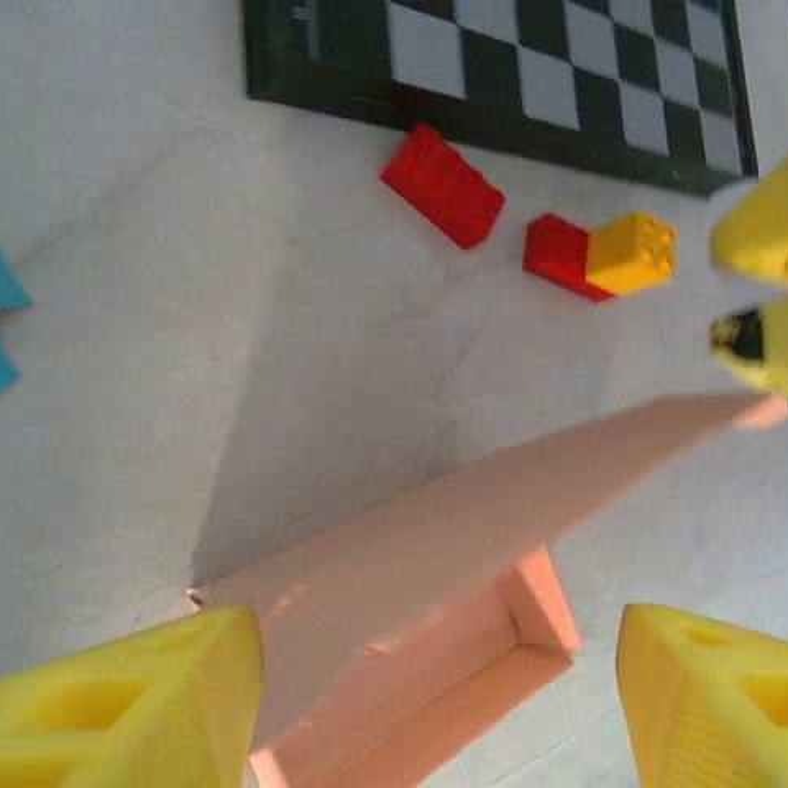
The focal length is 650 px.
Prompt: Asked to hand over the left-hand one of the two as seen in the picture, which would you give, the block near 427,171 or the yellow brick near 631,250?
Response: The block

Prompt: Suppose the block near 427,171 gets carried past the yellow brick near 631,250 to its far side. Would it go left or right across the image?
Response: Right

